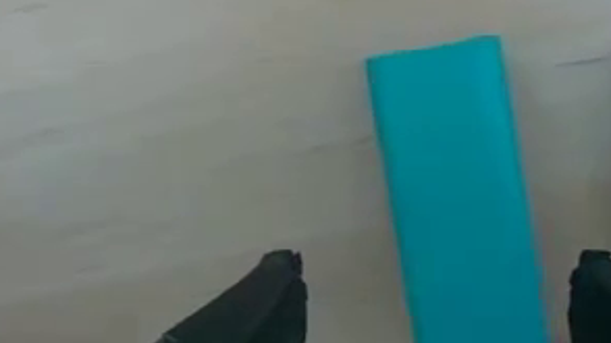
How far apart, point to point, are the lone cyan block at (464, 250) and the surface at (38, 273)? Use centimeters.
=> Around 9.4 centimeters
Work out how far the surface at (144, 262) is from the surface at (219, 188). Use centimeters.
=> Around 2.4 centimeters
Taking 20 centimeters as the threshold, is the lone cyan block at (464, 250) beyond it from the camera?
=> No
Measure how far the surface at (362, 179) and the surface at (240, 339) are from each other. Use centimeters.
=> Around 6.5 centimeters
